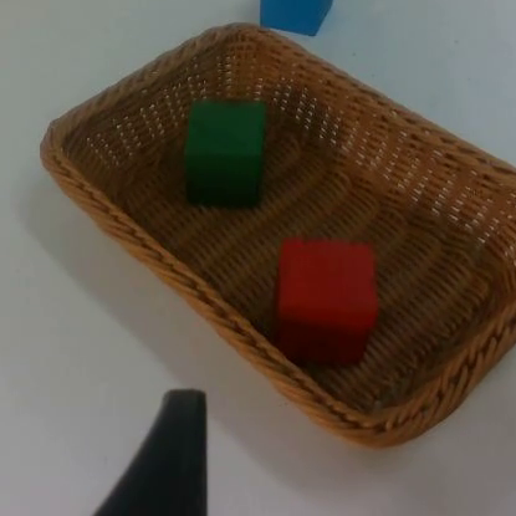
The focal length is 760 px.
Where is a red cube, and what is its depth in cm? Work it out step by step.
Pixel: (326, 276)
Endpoints: (325, 363), (328, 240)
Size in the image = sqrt((328 - 325)^2 + (363 - 240)^2) = 123 px
Real size: about 6.8 cm
Distance = focal length * real size / size in the image = 760 * 6.8 / 123 = 42.0 cm
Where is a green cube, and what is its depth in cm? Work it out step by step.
Pixel: (223, 152)
Endpoints: (220, 205), (227, 102)
Size in the image = sqrt((227 - 220)^2 + (205 - 102)^2) = 103 px
Real size: about 6.8 cm
Distance = focal length * real size / size in the image = 760 * 6.8 / 103 = 50.2 cm
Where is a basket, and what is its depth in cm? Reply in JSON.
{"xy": [480, 249], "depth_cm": 46.5}
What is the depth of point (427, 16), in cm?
64.9
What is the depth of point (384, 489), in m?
0.394
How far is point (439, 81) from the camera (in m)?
0.595
